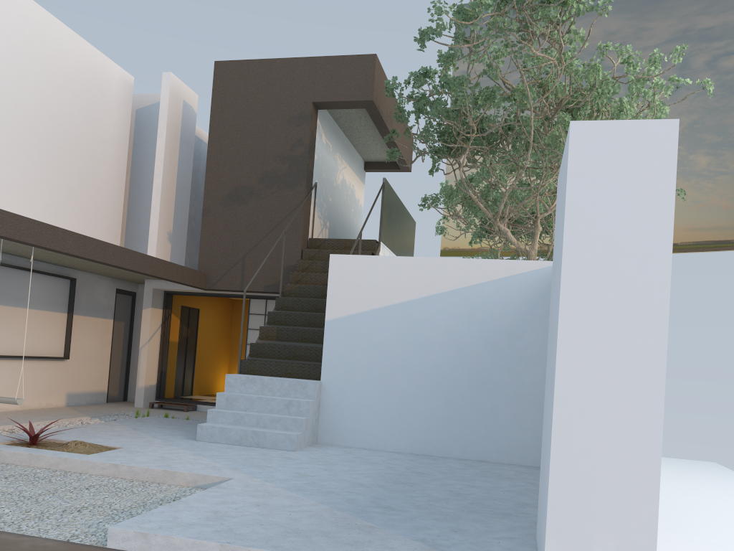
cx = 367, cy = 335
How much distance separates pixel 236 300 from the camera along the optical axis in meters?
13.9

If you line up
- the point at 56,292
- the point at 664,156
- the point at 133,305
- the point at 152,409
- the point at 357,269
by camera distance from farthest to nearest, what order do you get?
the point at 133,305
the point at 152,409
the point at 56,292
the point at 357,269
the point at 664,156

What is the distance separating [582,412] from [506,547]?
1122 millimetres

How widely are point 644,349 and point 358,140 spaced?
1001cm

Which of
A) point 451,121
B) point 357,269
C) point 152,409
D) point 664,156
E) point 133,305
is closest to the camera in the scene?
point 664,156

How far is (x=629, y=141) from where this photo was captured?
2989 mm

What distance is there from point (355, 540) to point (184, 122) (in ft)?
32.5

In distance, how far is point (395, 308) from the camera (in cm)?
732

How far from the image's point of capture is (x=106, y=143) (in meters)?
10.7

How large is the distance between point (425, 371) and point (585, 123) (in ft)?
14.5

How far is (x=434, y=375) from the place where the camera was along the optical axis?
7173 mm

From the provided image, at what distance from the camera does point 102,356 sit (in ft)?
35.8

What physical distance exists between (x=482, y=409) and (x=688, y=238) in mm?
14239

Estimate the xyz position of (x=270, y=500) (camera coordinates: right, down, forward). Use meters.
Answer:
(-0.67, 1.15, 4.42)

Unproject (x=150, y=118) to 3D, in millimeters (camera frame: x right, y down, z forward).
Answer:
(-4086, -4079, 11926)

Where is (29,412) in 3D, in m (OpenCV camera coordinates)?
(-4.80, 1.09, 9.00)

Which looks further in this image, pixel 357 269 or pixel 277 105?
pixel 277 105

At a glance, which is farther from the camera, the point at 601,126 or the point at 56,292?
the point at 56,292

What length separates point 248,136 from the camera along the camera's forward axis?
33.5ft

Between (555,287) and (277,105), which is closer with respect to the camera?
(555,287)

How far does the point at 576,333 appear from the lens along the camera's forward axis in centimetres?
300

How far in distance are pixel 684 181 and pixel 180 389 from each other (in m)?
15.3

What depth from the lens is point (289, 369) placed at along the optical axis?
7764 millimetres
